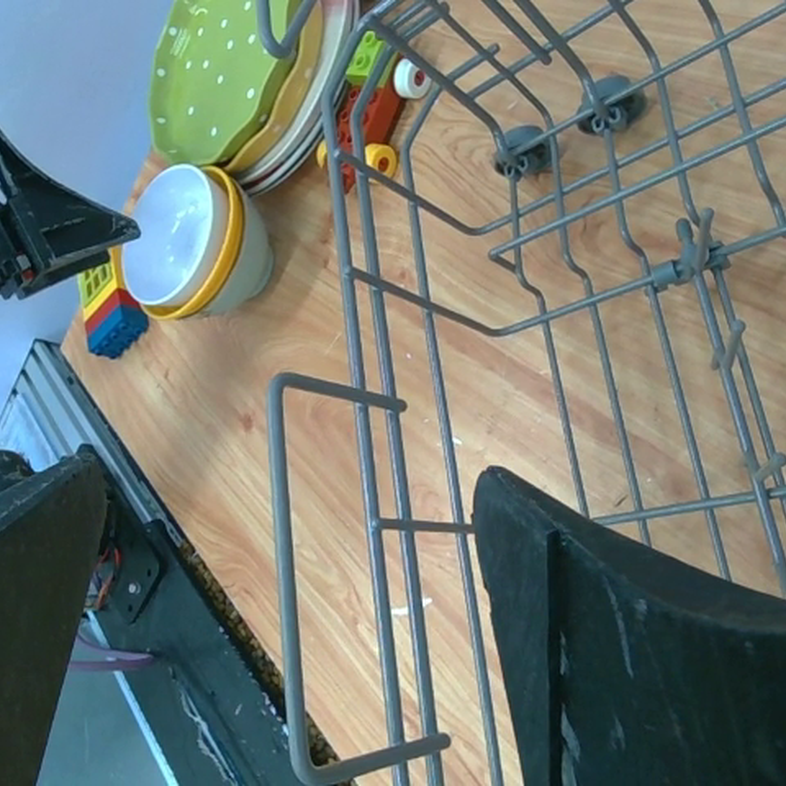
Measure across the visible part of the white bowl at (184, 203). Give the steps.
Physical size: about 11.2 cm
Edge pixels: (157, 304), (194, 165)
Size in pixels = sqrt((194 - 157)^2 + (304 - 165)^2) = 144 px
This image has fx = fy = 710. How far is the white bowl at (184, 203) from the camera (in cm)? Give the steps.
Distance from the camera = focal length * physical size / size in pixels = 710 * 11.2 / 144 = 55.2 cm
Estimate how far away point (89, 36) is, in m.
0.728
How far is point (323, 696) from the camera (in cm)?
46.7
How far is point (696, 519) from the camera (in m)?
0.333
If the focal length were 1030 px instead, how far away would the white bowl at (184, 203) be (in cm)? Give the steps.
Distance from the camera = focal length * physical size / size in pixels = 1030 * 11.2 / 144 = 80.1 cm
